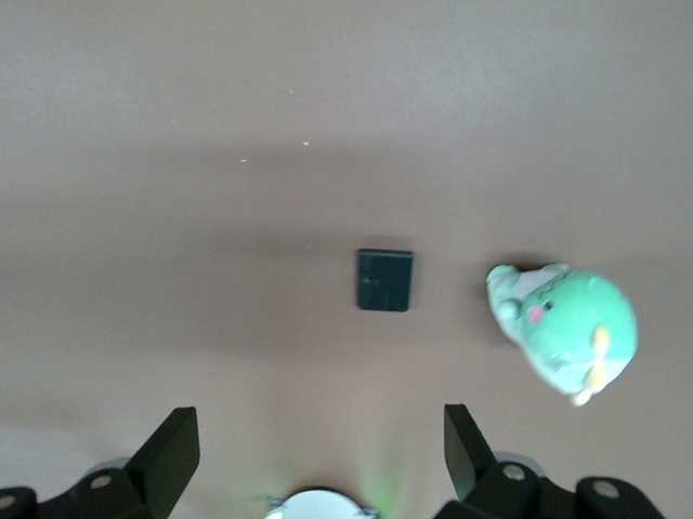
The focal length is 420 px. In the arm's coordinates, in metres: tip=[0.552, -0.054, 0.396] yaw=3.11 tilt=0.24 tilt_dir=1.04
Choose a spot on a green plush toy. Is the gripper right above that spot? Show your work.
Green plush toy: at (566, 316)
Spot straight below the gripper: (373, 209)
Offset right in the picture ≈ 0.188 m
Offset up in the picture ≈ -0.065 m
Picture right, in the arm's axes = (cos(yaw), sin(yaw)) = (cos(3.11), sin(3.11)) = (-1.000, 0.032)
Picture up, in the arm's axes = (-sin(yaw), cos(yaw)) = (-0.032, -1.000)
Move = offset right × picture right + offset up × picture up = 0.188 × (-1.000, 0.032) + (-0.065) × (-0.032, -1.000) = (-0.186, 0.071) m
New position = tip + move = (0.552, -0.054) + (-0.186, 0.071) = (0.366, 0.017) m
Distance to move = √((-0.186)² + 0.071²) = 0.199 m
Lined up (within 0.02 m)? 0.199 ≥ 0.02, so no
